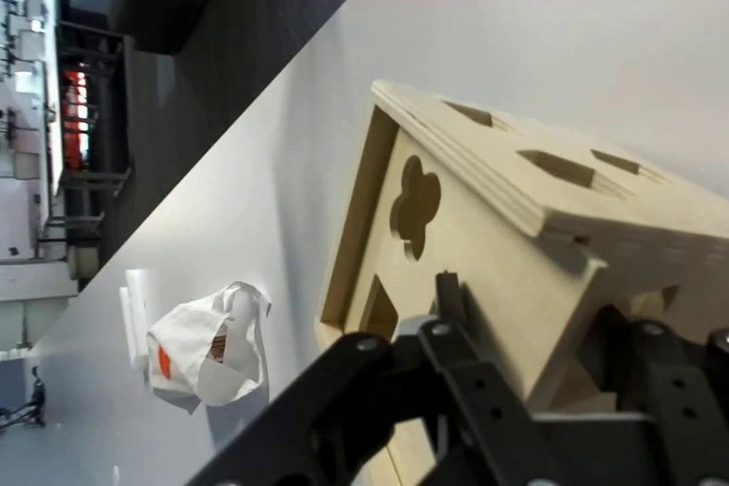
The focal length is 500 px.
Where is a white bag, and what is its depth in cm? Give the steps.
Location: (205, 355)
Edge pixels: (204, 402), (209, 296)
Size in the image = √((209 - 204)² + (402 - 296)²) = 106 px
Actual size ≈ 14.5 cm
Distance from the camera = focal length · actual size / size in the image = 500 · 14.5 / 106 = 68.4 cm
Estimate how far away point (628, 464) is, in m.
0.084
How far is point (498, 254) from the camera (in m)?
0.147
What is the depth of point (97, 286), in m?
1.647
